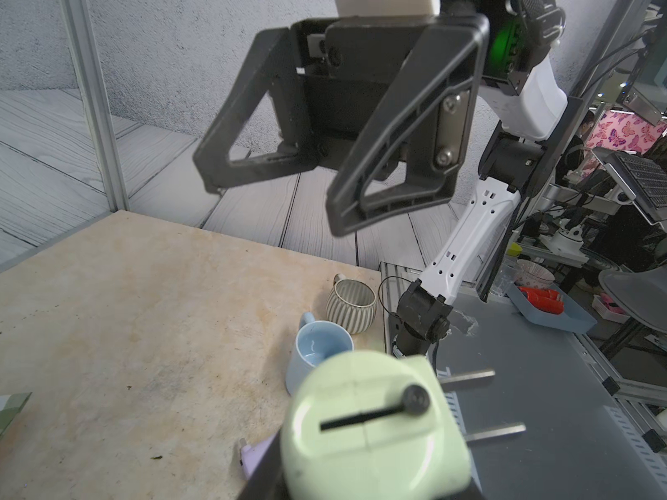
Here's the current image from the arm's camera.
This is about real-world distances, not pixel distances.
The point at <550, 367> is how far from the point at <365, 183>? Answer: Around 0.727 m.
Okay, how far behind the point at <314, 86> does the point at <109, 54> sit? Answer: Around 0.494 m.
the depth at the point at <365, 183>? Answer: Around 0.102 m.
